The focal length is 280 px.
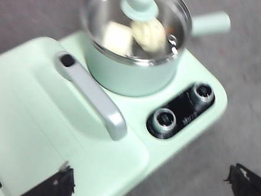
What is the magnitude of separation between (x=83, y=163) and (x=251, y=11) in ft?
1.77

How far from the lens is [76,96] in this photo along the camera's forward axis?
0.39 metres

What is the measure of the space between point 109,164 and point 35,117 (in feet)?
0.38

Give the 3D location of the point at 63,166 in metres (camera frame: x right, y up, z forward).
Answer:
(-0.081, -0.084, 0.344)

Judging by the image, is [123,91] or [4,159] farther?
[123,91]

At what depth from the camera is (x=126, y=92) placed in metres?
0.43

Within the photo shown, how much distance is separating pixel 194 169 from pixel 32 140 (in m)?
0.25

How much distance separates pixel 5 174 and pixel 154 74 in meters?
0.22

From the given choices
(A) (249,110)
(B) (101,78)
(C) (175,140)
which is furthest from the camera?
(A) (249,110)

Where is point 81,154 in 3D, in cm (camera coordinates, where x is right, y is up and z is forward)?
(-6.1, -7.1, 35.4)

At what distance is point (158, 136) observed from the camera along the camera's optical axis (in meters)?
0.40

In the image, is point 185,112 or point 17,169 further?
point 185,112

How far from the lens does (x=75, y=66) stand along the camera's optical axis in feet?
1.21

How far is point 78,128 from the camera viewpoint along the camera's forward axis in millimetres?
370

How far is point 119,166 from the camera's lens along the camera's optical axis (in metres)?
0.35

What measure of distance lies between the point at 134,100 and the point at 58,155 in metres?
0.14

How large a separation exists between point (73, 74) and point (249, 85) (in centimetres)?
35.5

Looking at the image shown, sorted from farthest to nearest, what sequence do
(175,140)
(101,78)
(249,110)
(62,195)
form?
(249,110) → (101,78) → (175,140) → (62,195)

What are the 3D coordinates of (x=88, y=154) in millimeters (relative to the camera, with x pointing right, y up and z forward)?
(-52, -71, 354)

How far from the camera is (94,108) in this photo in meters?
0.38

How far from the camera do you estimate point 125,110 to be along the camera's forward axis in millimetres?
425

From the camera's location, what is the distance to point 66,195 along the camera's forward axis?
0.11 metres

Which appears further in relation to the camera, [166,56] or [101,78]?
[101,78]
